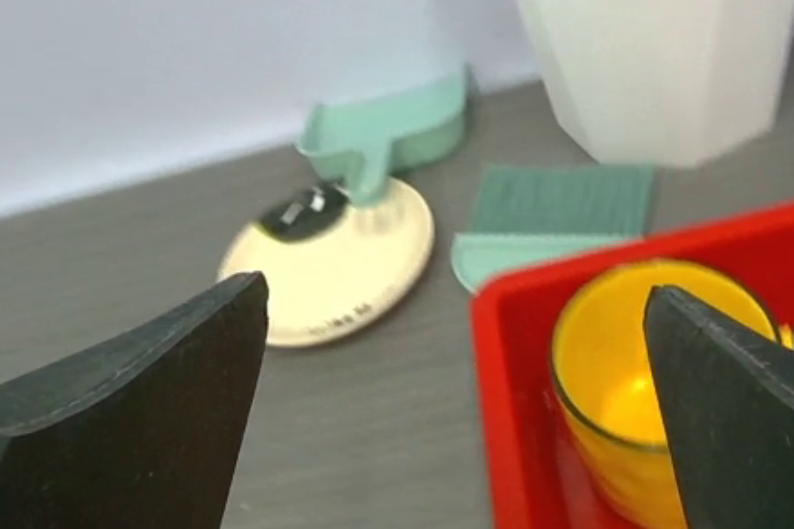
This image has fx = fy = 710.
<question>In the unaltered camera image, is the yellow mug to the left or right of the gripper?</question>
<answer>right</answer>
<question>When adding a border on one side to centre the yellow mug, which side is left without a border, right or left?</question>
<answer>left</answer>
